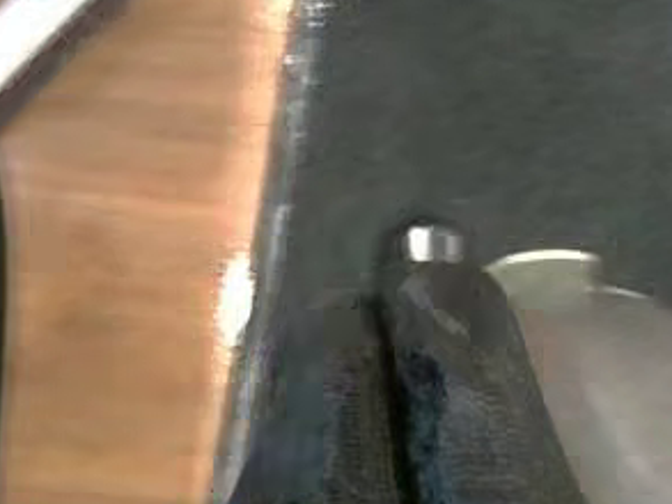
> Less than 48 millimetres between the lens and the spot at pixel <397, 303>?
No.
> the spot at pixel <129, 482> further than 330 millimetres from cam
Yes.
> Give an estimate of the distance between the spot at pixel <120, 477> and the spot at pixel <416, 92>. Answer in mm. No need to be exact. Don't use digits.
Three hundred sixty millimetres.
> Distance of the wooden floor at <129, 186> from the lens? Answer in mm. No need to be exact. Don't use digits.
Six hundred seventy-six millimetres.
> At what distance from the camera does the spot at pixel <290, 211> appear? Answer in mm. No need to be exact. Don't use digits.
Six hundred sixty-nine millimetres.
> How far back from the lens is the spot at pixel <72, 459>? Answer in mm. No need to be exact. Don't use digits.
Seven hundred nine millimetres.
